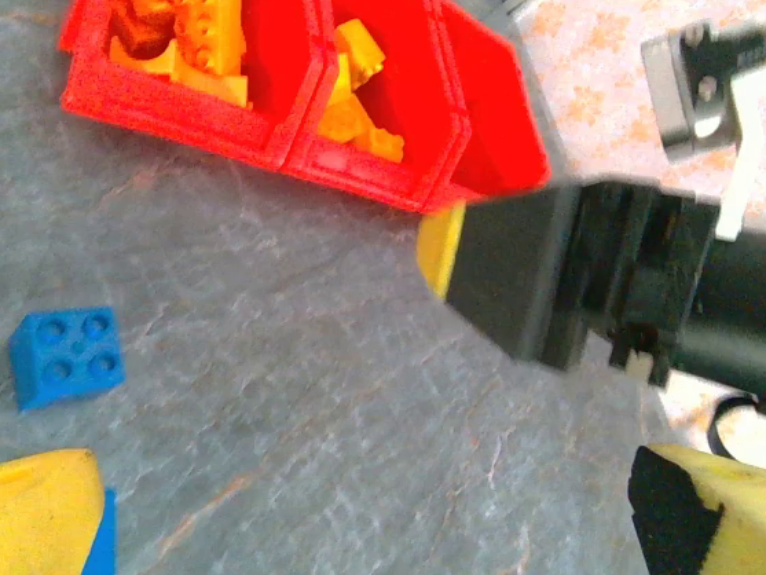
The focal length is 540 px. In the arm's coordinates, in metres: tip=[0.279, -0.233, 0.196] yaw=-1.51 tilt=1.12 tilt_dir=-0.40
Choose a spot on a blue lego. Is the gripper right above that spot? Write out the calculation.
Blue lego: at (63, 351)
Going straight down, the gripper lands at: (59, 522)
Error right in the image ≈ -0.023 m
Error up in the image ≈ 0.056 m
Image right, in the arm's axes = (cos(yaw), sin(yaw)) = (cos(-1.51), sin(-1.51)) = (0.061, -0.998)
Image up, in the arm's axes = (-sin(yaw), cos(yaw)) = (0.998, 0.061)
Move = error right * image right + error up * image up = -0.023 * (0.061, -0.998) + 0.056 * (0.998, 0.061) = (0.054, 0.026) m
Goal = tip + move = (0.279, -0.233) + (0.054, 0.026) = (0.333, -0.207) m
Length of the move = sqrt(0.054^2 + 0.026^2) = 0.060 m
Lined up (within 0.02 m)? 0.060 >= 0.02, so no
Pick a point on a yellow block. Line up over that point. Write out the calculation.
Yellow block: at (387, 145)
Going straight down, the gripper lands at: (59, 522)
Error right in the image ≈ 0.152 m
Error up in the image ≈ 0.255 m
Image right, in the arm's axes = (cos(yaw), sin(yaw)) = (cos(-1.51), sin(-1.51)) = (0.061, -0.998)
Image up, in the arm's axes = (-sin(yaw), cos(yaw)) = (0.998, 0.061)
Move = error right * image right + error up * image up = 0.152 * (0.061, -0.998) + 0.255 * (0.998, 0.061) = (0.264, -0.136) m
Goal = tip + move = (0.279, -0.233) + (0.264, -0.136) = (0.543, -0.369) m
Length of the move = sqrt(0.264^2 + (-0.136)^2) = 0.297 m
Lined up before moving (within 0.02 m)? 0.297 >= 0.02, so no
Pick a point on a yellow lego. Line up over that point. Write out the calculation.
Yellow lego: at (356, 44)
Going straight down, the gripper lands at: (59, 522)
Error right in the image ≈ 0.121 m
Error up in the image ≈ 0.336 m
Image right, in the arm's axes = (cos(yaw), sin(yaw)) = (cos(-1.51), sin(-1.51)) = (0.061, -0.998)
Image up, in the arm's axes = (-sin(yaw), cos(yaw)) = (0.998, 0.061)
Move = error right * image right + error up * image up = 0.121 * (0.061, -0.998) + 0.336 * (0.998, 0.061) = (0.343, -0.100) m
Goal = tip + move = (0.279, -0.233) + (0.343, -0.100) = (0.622, -0.333) m
Length of the move = sqrt(0.343^2 + (-0.100)^2) = 0.357 m
Lined up before moving (within 0.02 m)? 0.357 >= 0.02, so no
